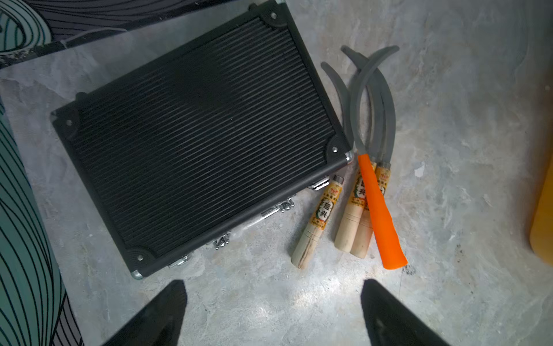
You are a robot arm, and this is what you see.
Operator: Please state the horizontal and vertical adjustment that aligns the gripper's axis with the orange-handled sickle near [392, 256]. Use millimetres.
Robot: Move the gripper 155 millimetres to the right and 111 millimetres down.
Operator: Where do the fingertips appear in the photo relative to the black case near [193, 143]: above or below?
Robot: In the photo, the fingertips are below the black case near [193, 143].
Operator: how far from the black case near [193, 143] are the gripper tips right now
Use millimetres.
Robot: The gap is 180 millimetres.
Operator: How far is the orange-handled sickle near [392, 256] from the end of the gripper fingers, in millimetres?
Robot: 224 millimetres from the fingertips.
